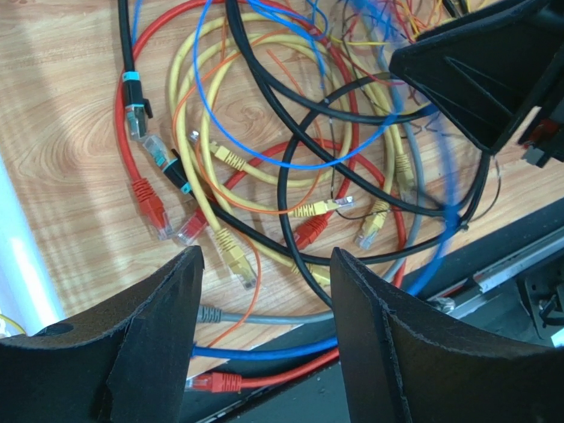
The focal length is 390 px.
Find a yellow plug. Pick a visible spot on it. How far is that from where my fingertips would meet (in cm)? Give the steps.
Where the fingertips would meet: at (265, 260), depth ≈ 14.9 cm
Yellow plug: at (231, 252), depth ≈ 24.9 cm
Ahead = object depth - fingertip depth = 24.9 - 14.9 = 10.0 cm
Right of the fingertips ≈ -2.2 cm
Down from the fingertips ≈ 0.8 cm
Straight-line distance = √(ahead² + right² + down²) = √(10.0² + (-2.2)² + 0.8²) = 10.3 cm
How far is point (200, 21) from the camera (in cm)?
27.5
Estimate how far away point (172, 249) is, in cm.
26.9
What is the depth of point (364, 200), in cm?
32.7
